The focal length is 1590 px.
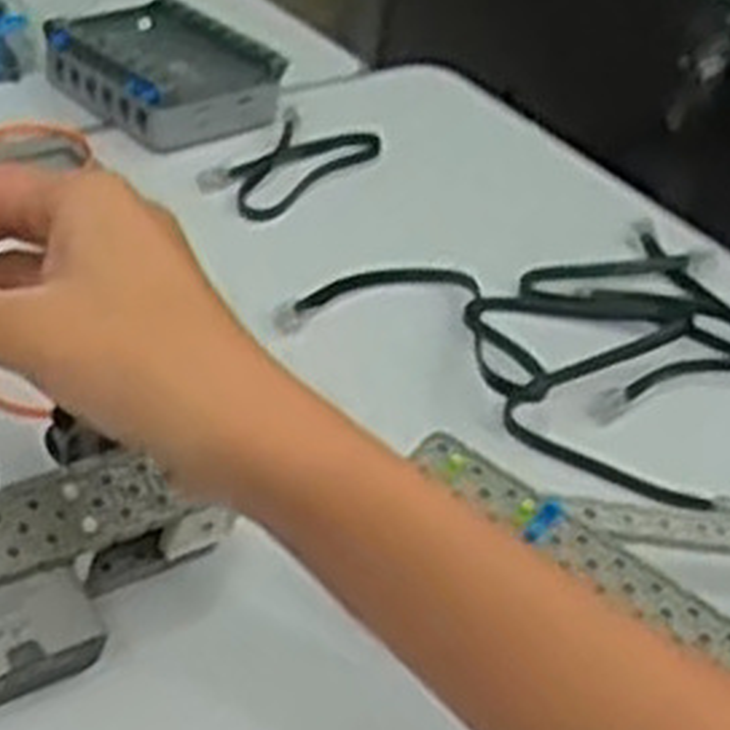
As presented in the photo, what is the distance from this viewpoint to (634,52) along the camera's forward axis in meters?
1.175

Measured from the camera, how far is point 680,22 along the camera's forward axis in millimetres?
1102

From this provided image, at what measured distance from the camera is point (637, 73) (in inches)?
46.69

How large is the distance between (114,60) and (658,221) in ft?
0.861

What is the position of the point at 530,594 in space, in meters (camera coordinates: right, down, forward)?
(0.039, 0.056, 0.395)

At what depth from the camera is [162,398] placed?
0.405 m

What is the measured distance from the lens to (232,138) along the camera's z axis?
0.749m

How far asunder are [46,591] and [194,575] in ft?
0.233

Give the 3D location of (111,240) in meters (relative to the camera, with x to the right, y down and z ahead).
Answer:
(-0.067, -0.033, 0.414)

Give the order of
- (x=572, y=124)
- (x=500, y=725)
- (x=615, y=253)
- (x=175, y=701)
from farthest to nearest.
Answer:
(x=572, y=124) → (x=615, y=253) → (x=175, y=701) → (x=500, y=725)

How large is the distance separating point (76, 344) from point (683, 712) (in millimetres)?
173

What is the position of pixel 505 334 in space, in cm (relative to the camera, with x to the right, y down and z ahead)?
(5.6, -1.3, 65.4)

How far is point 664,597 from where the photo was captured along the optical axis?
493mm

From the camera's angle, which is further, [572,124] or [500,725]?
[572,124]

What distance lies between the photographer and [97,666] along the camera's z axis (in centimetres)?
47.5

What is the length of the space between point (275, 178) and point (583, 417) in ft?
0.630

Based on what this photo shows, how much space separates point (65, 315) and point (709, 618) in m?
0.216

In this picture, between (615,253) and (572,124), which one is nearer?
(615,253)

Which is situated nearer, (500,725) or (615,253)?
(500,725)

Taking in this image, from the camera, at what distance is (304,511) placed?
40.9cm

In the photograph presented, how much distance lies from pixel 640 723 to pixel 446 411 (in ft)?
0.804

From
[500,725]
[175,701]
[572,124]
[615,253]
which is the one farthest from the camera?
[572,124]

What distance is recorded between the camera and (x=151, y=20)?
81.4 cm
